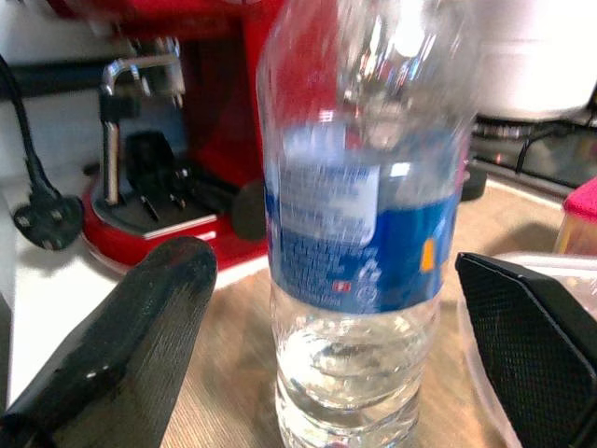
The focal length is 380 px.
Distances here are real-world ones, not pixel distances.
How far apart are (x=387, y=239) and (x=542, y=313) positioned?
1.44 inches

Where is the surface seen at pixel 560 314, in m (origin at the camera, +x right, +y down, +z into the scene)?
(0.047, 0.016, 0.067)

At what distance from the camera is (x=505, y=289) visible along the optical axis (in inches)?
3.17

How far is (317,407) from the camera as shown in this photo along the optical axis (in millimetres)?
131

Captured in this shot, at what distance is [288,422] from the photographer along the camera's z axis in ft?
0.475

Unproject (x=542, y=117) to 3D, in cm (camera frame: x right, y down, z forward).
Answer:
(30.6, -13.7, 47.1)

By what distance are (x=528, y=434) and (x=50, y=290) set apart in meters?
0.312

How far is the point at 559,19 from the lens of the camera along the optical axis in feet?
1.368

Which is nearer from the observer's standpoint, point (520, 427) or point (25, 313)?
point (520, 427)

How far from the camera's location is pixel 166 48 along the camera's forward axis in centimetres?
27.0

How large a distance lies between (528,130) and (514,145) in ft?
0.128

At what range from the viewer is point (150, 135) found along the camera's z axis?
1.196 ft

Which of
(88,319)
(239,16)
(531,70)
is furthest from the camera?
(531,70)

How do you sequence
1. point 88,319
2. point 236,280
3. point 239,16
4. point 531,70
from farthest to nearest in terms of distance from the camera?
point 531,70 > point 236,280 > point 239,16 > point 88,319

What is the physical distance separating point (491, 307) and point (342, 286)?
0.118ft

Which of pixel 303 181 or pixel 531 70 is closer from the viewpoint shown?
pixel 303 181

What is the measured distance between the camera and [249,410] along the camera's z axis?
19.2cm

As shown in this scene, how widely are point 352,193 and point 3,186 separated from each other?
0.383 meters

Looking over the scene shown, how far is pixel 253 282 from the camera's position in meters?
0.280

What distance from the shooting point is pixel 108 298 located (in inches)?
2.61

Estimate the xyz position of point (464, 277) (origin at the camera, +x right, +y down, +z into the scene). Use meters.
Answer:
(0.044, 0.014, 0.102)

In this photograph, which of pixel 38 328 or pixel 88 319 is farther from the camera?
pixel 38 328

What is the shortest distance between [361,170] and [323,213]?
0.014m
